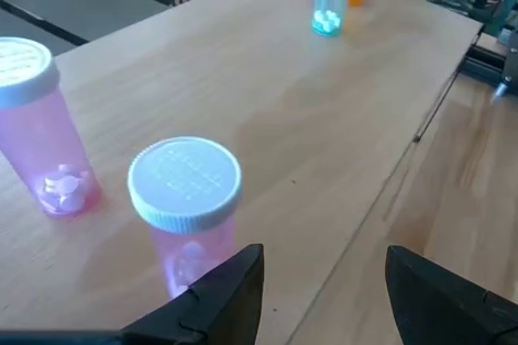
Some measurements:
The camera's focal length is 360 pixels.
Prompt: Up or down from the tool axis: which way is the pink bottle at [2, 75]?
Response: up

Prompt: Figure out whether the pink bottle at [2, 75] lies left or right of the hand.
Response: left

